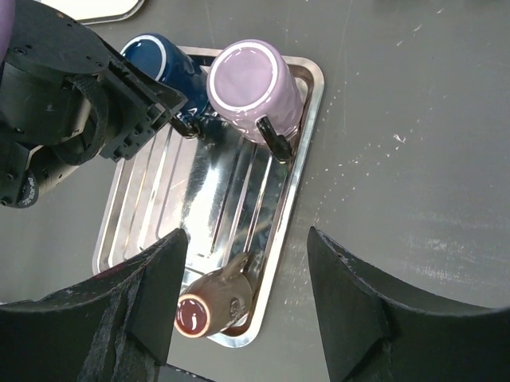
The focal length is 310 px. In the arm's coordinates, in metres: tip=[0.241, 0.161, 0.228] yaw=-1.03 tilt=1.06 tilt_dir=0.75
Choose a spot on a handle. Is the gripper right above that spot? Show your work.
Handle: at (279, 145)
Spot straight below the gripper: (316, 239)
Offset right in the picture ≈ -0.027 m
Offset up in the picture ≈ 0.095 m
Picture right, in the arm's axes = (cos(yaw), sin(yaw)) = (cos(-1.03), sin(-1.03)) = (0.515, -0.857)
Picture up, in the arm's axes = (-sin(yaw), cos(yaw)) = (0.857, 0.515)
Move = offset right * picture right + offset up * picture up = -0.027 * (0.515, -0.857) + 0.095 * (0.857, 0.515) = (0.068, 0.072) m
New position = tip + move = (0.241, 0.161) + (0.068, 0.072) = (0.309, 0.233) m
Distance to move = sqrt(0.068^2 + 0.072^2) = 0.099 m
Lined up (within 0.02 m)? 0.099 >= 0.02, so no
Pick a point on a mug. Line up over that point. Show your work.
Mug: at (252, 87)
Spot straight below the gripper: (316, 239)
Offset right in the picture ≈ -0.043 m
Offset up in the picture ≈ 0.144 m
Picture right, in the arm's axes = (cos(yaw), sin(yaw)) = (cos(-1.03), sin(-1.03)) = (0.515, -0.857)
Picture up, in the arm's axes = (-sin(yaw), cos(yaw)) = (0.857, 0.515)
Move = offset right * picture right + offset up * picture up = -0.043 * (0.515, -0.857) + 0.144 * (0.857, 0.515) = (0.101, 0.111) m
New position = tip + move = (0.241, 0.161) + (0.101, 0.111) = (0.342, 0.272) m
Distance to move = sqrt(0.101^2 + 0.111^2) = 0.150 m
Lined up before the move (within 0.02 m)? 0.150 >= 0.02, so no
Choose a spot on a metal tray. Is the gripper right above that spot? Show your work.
Metal tray: at (218, 186)
Spot straight below the gripper: (316, 239)
Offset right in the picture ≈ -0.121 m
Offset up in the picture ≈ 0.067 m
Picture right, in the arm's axes = (cos(yaw), sin(yaw)) = (cos(-1.03), sin(-1.03)) = (0.515, -0.857)
Picture up, in the arm's axes = (-sin(yaw), cos(yaw)) = (0.857, 0.515)
Move = offset right * picture right + offset up * picture up = -0.121 * (0.515, -0.857) + 0.067 * (0.857, 0.515) = (-0.005, 0.138) m
New position = tip + move = (0.241, 0.161) + (-0.005, 0.138) = (0.236, 0.299) m
Distance to move = sqrt((-0.005)^2 + 0.138^2) = 0.138 m
Lined up (within 0.02 m)? 0.138 >= 0.02, so no
